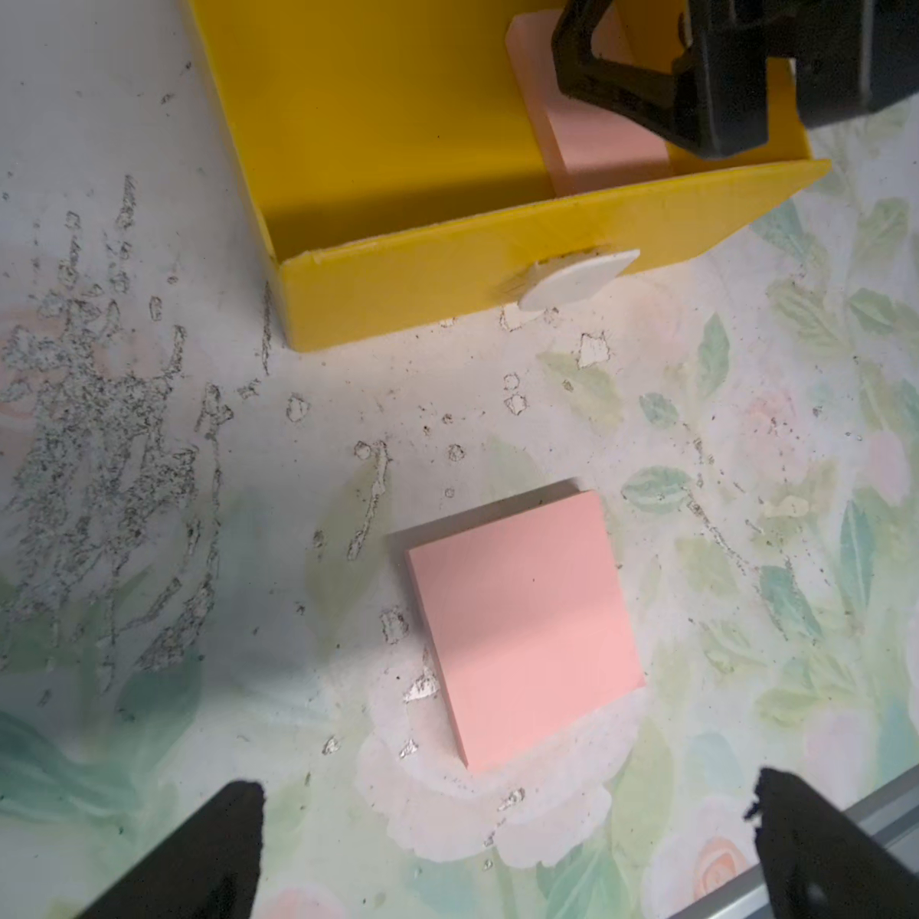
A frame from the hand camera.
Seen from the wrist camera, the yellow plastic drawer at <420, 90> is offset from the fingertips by 3.3 centimeters left.
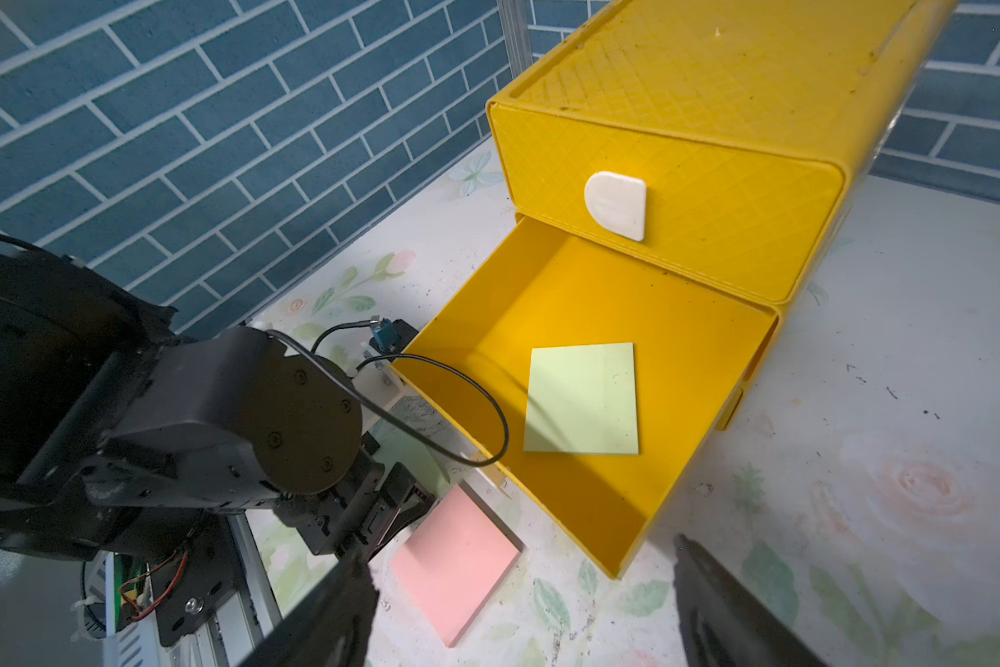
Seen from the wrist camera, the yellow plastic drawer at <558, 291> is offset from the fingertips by 3.7 centimeters right.
